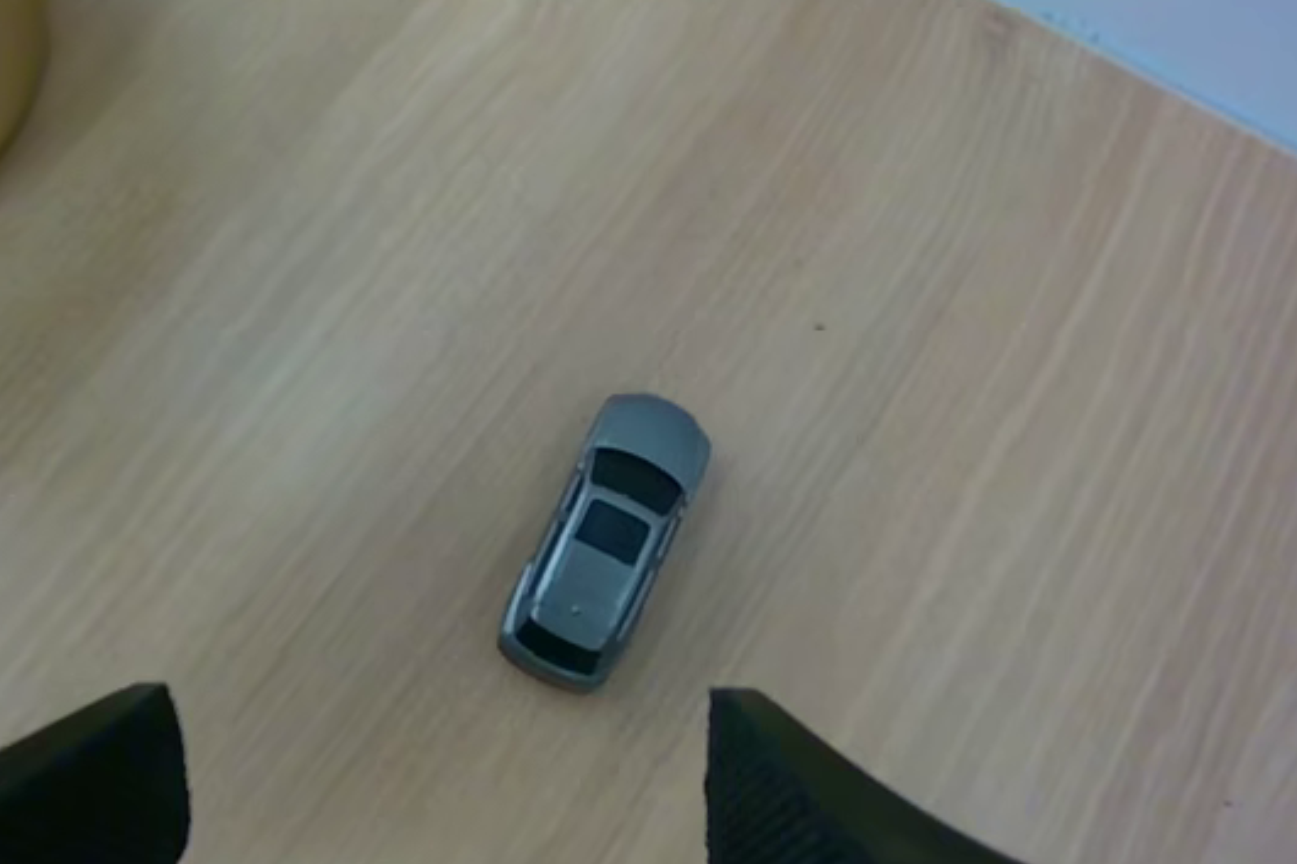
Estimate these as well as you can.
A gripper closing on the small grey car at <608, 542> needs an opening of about 24 millimetres.
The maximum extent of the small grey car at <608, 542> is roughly 66 millimetres.
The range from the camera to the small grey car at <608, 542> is 195 millimetres.
